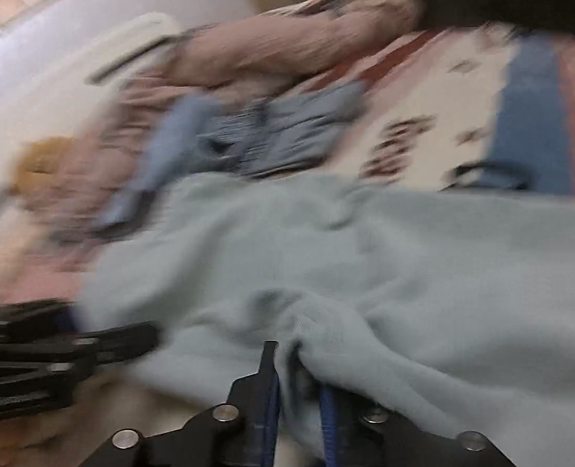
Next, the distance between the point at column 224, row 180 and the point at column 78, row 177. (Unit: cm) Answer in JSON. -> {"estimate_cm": 79.9}
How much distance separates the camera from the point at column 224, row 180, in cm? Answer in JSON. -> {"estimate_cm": 32.6}
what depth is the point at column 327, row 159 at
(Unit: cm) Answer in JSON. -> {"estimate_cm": 32.3}
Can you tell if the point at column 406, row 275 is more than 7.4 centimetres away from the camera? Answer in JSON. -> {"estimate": true}
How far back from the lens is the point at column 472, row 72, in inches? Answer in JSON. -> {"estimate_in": 14.0}
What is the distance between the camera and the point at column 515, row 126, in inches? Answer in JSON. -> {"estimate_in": 9.0}
